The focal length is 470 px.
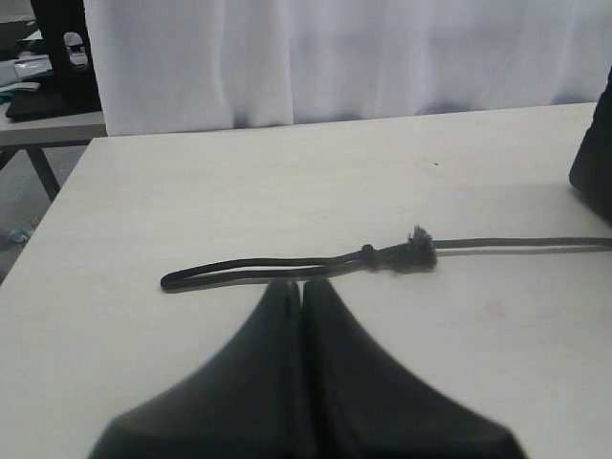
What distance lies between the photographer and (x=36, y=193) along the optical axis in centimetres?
180.6

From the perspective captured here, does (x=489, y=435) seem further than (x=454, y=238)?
No

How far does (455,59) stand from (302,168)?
0.29 metres

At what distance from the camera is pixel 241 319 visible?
0.38 meters

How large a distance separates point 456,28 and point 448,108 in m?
0.12

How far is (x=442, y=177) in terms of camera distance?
0.56 m

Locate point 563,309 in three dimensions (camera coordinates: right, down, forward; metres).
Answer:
(0.204, 0.080, 0.374)

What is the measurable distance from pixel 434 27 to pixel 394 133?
15.3 cm

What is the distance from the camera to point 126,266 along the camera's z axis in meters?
0.44

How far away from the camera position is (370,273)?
41.6 centimetres

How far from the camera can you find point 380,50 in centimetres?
65.2

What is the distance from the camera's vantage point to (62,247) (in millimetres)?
464

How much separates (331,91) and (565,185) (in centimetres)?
32.6

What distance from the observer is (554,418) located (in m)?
0.30

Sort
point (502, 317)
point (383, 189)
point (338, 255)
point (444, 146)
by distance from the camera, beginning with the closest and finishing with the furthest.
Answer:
point (502, 317), point (338, 255), point (383, 189), point (444, 146)

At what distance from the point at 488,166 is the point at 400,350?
12.32 inches

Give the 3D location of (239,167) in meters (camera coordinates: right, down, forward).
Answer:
(-0.082, -0.051, 0.593)

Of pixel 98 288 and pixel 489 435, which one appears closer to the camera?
pixel 489 435

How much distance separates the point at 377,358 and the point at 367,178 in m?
0.49

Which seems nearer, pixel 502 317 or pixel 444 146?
pixel 502 317

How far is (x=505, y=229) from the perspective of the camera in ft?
1.53

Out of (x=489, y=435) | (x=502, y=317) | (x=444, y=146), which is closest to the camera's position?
(x=489, y=435)

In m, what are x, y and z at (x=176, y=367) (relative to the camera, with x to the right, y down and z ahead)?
(-0.092, 0.114, 0.339)
